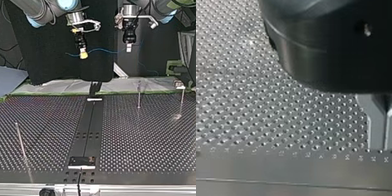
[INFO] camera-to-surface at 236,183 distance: 54.2 centimetres.
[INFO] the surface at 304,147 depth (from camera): 58.7 centimetres.
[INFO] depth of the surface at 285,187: 53.4 centimetres.
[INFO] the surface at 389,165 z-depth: 55.6 centimetres.
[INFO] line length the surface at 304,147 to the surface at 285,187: 7.7 centimetres.
